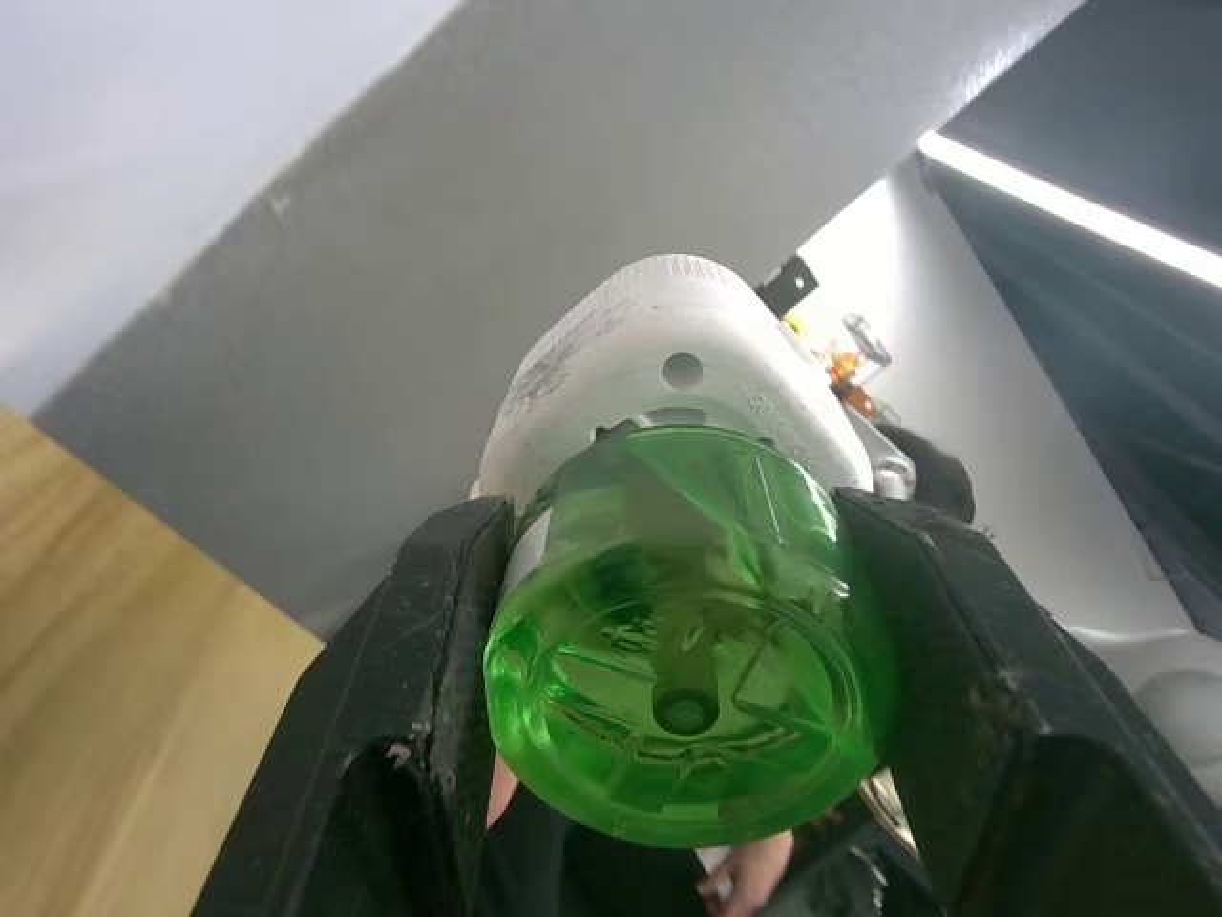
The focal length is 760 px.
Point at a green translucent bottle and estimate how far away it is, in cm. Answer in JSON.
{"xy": [690, 667], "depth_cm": 7.8}
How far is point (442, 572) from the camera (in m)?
0.08
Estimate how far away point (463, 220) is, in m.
0.63
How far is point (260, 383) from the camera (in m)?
0.65
